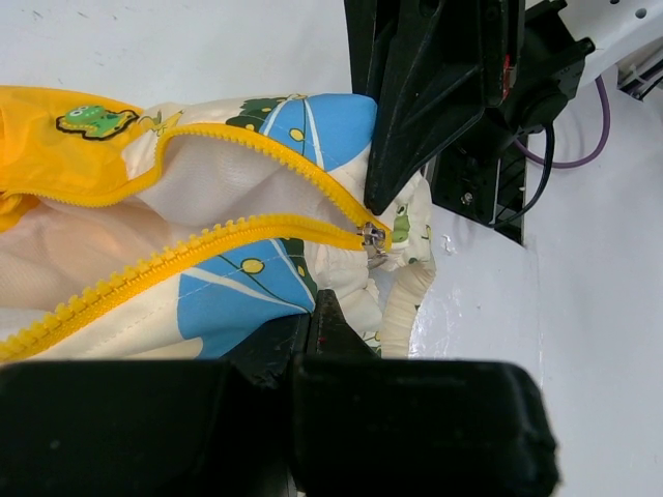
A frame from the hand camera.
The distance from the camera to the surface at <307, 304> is 120 mm.
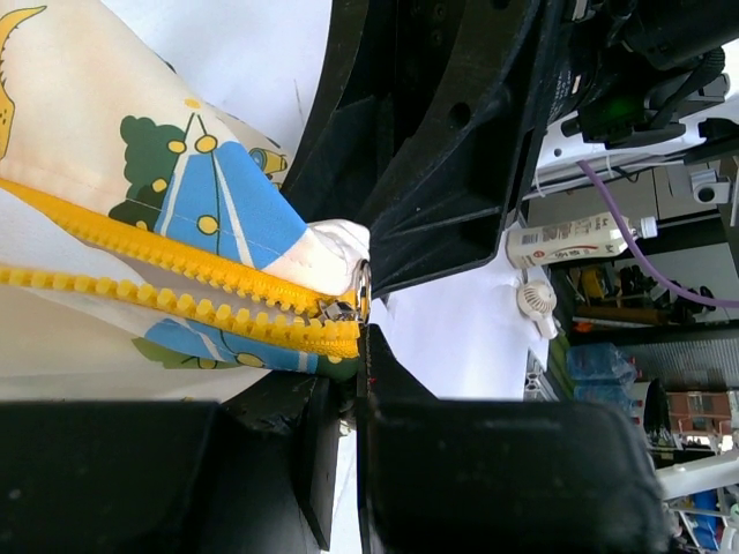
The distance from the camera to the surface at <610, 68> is 210 mm.
